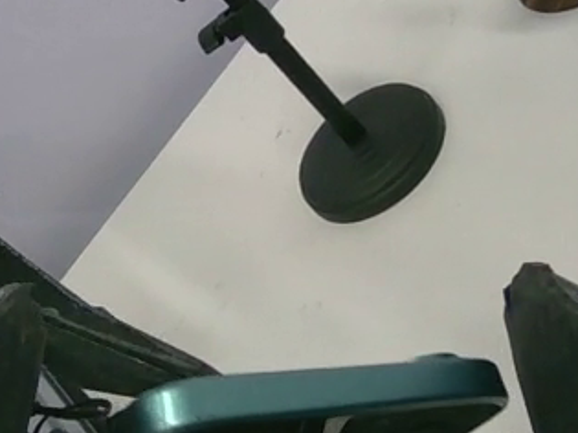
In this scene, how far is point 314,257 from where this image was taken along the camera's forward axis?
0.533m

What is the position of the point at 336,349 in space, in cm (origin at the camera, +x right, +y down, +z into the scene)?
(2.8, 7.8, 47.0)

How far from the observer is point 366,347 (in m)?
0.456

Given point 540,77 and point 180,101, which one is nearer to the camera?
point 540,77

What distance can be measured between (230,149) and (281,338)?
0.765ft

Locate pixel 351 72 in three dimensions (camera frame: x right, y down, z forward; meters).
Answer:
(0.051, -0.118, 0.643)

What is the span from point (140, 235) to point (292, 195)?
0.570 feet

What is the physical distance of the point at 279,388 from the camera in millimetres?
122

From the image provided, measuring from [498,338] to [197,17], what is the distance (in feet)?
1.713

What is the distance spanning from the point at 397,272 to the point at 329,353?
63mm

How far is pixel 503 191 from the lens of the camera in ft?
1.509

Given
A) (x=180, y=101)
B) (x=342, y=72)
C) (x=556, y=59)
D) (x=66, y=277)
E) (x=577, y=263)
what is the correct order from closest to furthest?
1. (x=577, y=263)
2. (x=556, y=59)
3. (x=342, y=72)
4. (x=66, y=277)
5. (x=180, y=101)

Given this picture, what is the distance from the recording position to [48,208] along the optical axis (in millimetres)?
766

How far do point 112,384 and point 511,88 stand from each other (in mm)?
381

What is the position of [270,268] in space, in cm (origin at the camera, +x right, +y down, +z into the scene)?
(-1.3, 3.6, 55.5)

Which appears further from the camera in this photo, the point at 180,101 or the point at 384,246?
the point at 180,101

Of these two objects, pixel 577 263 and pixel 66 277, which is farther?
pixel 66 277

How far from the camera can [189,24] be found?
0.804 metres

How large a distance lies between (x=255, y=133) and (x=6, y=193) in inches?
9.84

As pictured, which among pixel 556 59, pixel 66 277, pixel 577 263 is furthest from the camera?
pixel 66 277

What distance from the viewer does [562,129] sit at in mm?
459

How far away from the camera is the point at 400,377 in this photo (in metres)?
0.130

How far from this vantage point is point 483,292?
425mm
